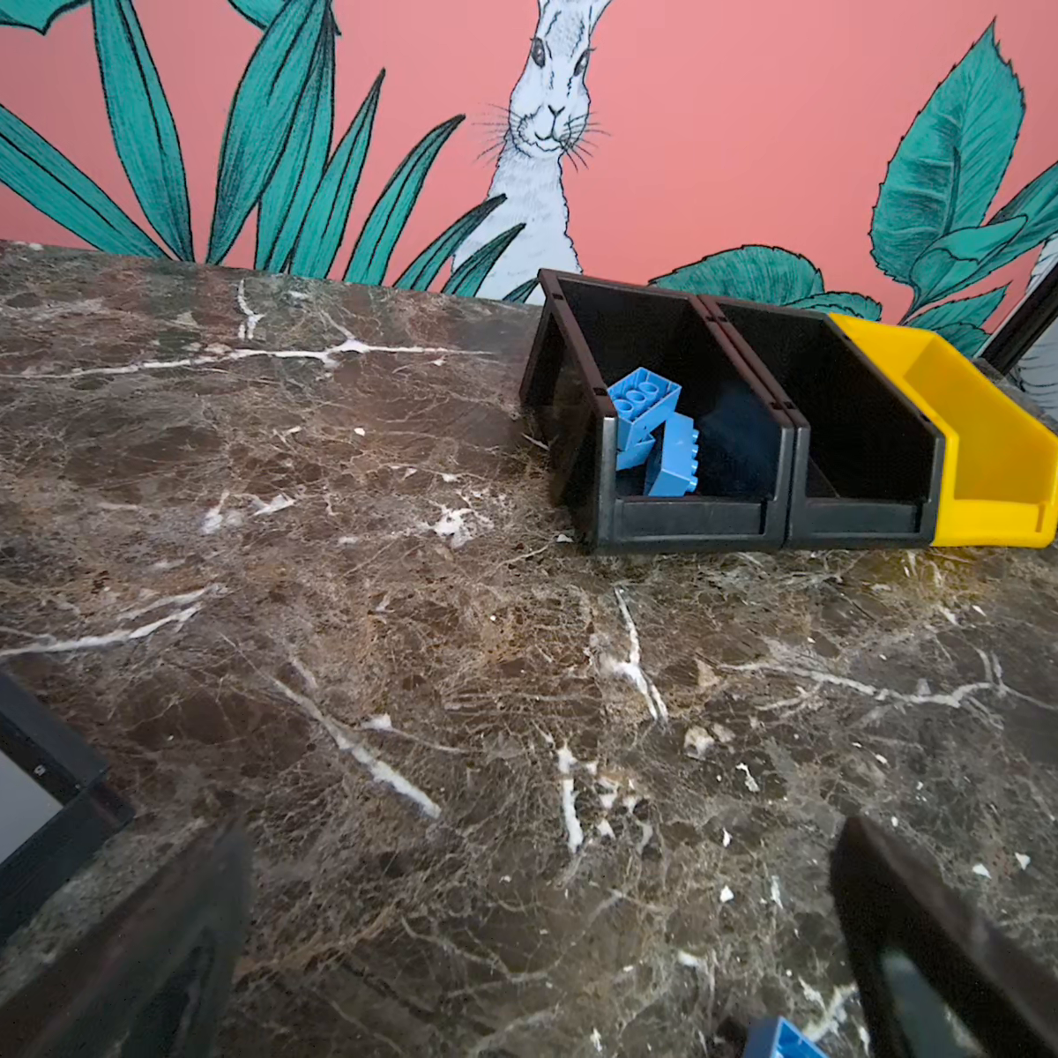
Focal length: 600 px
Is the measured width of the black plastic bin at (x=614, y=328) above 80 mm? True or false?

True

Imagine sliding the black plastic bin at (x=614, y=328) to where the blue lego at (x=672, y=468) is: how far left/right, up/down and forward/back does it go, by the camera's axes?

27 mm right, 96 mm down, 61 mm back

